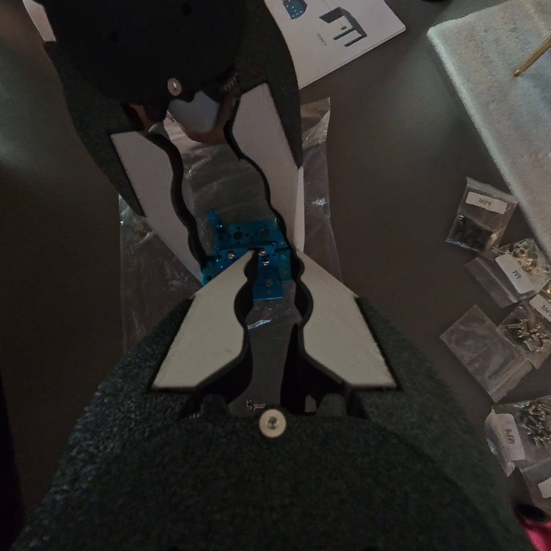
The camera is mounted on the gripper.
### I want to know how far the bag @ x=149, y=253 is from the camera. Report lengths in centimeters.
The camera is 18.7 cm from the bag @ x=149, y=253.

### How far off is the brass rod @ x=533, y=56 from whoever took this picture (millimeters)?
The camera is 186 mm from the brass rod @ x=533, y=56.

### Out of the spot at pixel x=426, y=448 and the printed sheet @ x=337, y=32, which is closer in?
The spot at pixel x=426, y=448, by the look of it.

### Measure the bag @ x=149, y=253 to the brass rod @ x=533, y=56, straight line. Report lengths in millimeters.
About 348 mm apart.

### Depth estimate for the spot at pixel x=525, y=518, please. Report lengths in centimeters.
Around 15.1 cm.

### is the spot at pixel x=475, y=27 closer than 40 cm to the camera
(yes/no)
Yes

